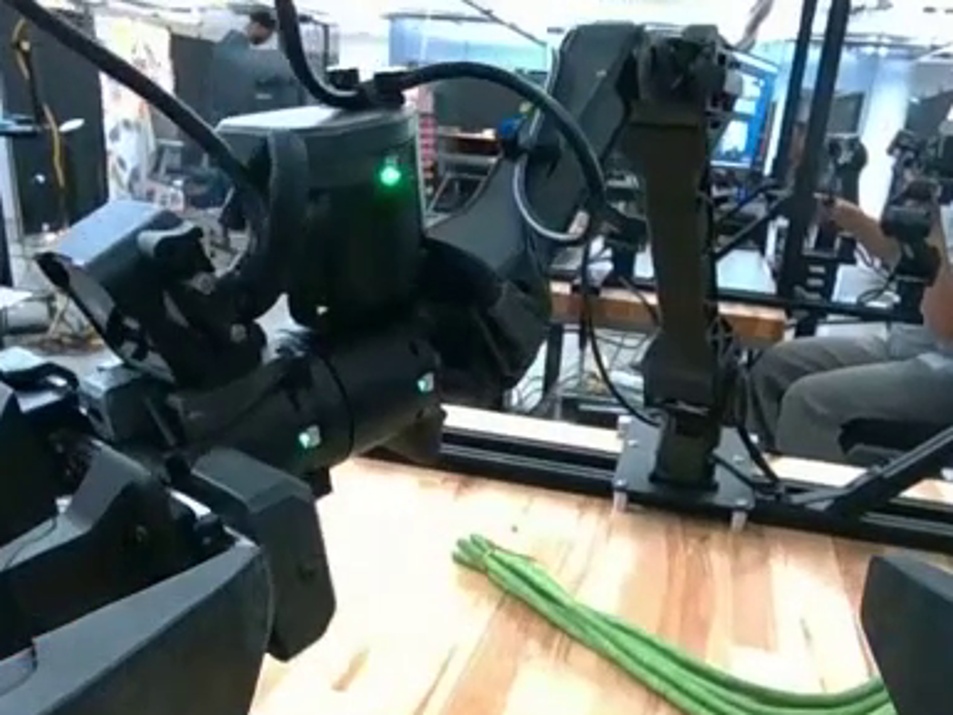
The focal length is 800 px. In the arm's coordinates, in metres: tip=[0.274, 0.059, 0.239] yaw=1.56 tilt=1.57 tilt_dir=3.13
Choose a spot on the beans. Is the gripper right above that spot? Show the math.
Beans: pixel (709, 669)
Spot straight below the gripper: below the picture
Offset right in the picture ≈ 0.127 m
Offset up in the picture ≈ 0.323 m
Picture right, in the arm's axes = (cos(yaw), sin(yaw)) = (cos(1.56), sin(1.56)) = (0.011, 1.000)
Picture up, in the arm's axes = (-sin(yaw), cos(yaw)) = (-1.000, 0.011)
Move = offset right · picture right + offset up · picture up = 0.127 · (0.011, 1.000) + 0.323 · (-1.000, 0.011) = (-0.322, 0.131) m
Target = tip + move = (0.274, 0.059) + (-0.322, 0.131) = (-0.048, 0.190) m
Distance to move = √((-0.322)² + 0.131²) = 0.348 m
Lined up (within 0.02 m)? 0.348 ≥ 0.02, so no
